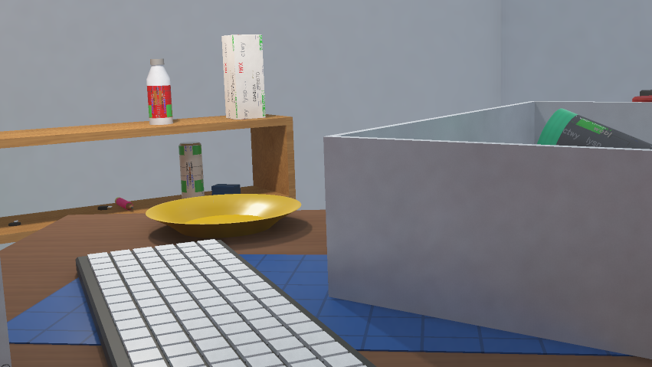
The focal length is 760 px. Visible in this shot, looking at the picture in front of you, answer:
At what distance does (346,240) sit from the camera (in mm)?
551

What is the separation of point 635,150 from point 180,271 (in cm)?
34.4

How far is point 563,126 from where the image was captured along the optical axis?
2.021 feet

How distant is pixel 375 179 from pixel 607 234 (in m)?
0.160

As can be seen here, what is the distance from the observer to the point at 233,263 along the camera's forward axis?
2.004 feet

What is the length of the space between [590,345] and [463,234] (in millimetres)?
102

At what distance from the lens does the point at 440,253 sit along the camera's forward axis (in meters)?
0.506

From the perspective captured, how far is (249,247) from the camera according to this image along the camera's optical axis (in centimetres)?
72.9

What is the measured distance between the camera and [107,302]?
1.709 ft

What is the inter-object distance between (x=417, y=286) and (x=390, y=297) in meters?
0.025

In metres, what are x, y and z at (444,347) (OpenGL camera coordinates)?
(0.072, -0.100, -0.463)

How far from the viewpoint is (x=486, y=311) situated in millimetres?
492

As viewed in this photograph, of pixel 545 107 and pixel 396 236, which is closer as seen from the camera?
pixel 396 236

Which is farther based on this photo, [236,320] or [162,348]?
[236,320]

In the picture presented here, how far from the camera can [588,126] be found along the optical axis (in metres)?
0.611

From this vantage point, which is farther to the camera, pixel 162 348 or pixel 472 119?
pixel 472 119

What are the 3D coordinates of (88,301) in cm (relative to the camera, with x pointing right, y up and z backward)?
(-17.3, -8.6, -55.6)
